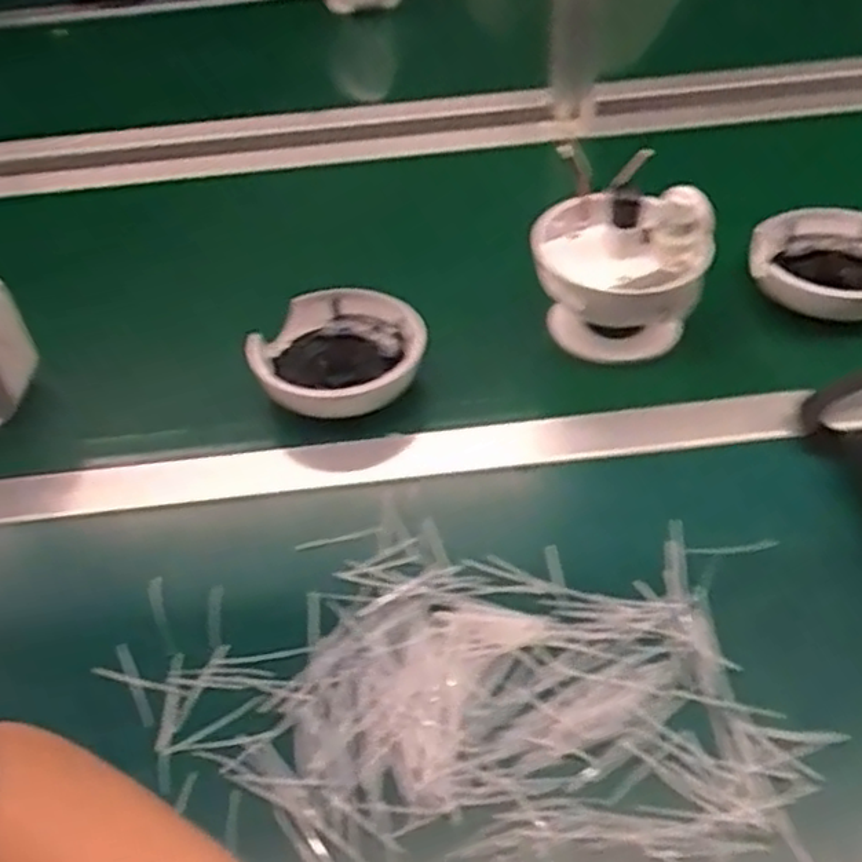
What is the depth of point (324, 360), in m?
0.61
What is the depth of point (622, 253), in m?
0.59
